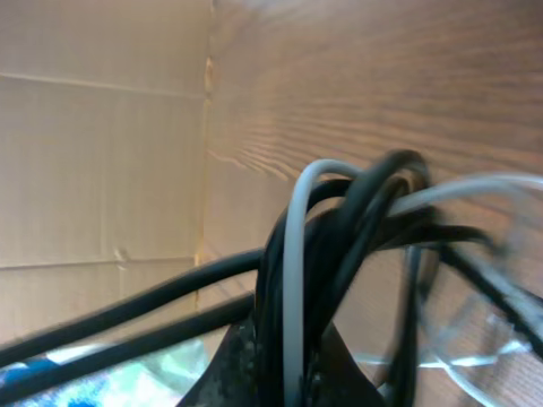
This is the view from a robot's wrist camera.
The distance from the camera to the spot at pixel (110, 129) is 31 in.
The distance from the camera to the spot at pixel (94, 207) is 31 in.
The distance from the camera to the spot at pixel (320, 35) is 15 in.
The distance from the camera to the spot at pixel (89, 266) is 32 in.
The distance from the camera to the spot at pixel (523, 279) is 7 in.
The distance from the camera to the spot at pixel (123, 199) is 32 in.
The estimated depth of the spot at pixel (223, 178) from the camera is 28 in.
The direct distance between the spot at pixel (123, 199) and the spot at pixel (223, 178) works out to 10 in.
